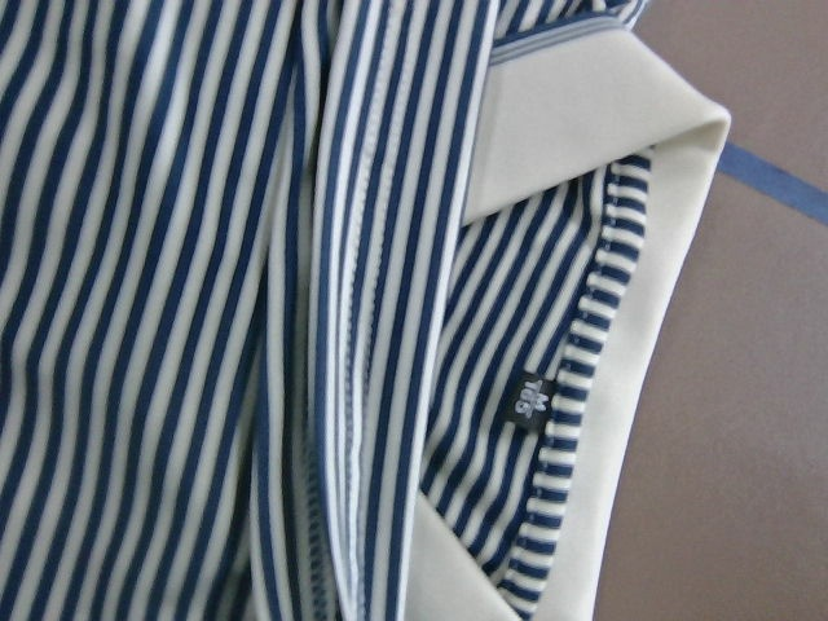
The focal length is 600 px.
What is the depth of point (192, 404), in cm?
13.0
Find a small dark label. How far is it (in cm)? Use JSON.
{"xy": [531, 404], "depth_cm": 15.4}
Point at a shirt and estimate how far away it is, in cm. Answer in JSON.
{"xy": [320, 239], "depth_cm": 13.3}
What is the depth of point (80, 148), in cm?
12.6
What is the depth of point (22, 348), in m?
0.125
